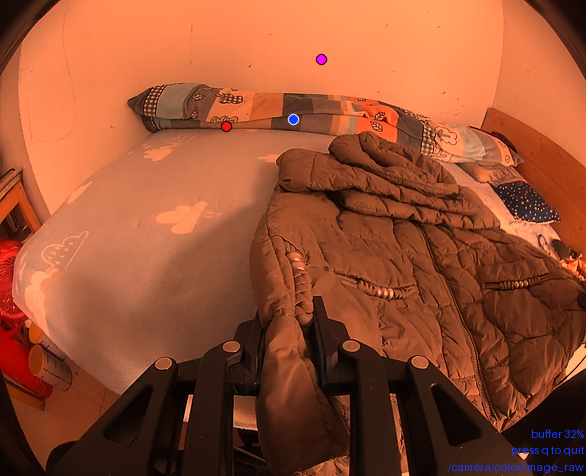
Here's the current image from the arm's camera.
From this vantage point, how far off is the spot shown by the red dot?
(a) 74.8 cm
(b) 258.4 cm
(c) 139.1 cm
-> (a) 74.8 cm
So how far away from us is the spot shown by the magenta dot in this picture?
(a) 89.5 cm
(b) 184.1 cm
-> (a) 89.5 cm
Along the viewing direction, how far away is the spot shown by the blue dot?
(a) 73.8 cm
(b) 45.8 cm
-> (a) 73.8 cm
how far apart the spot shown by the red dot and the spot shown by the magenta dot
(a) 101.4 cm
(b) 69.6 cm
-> (b) 69.6 cm
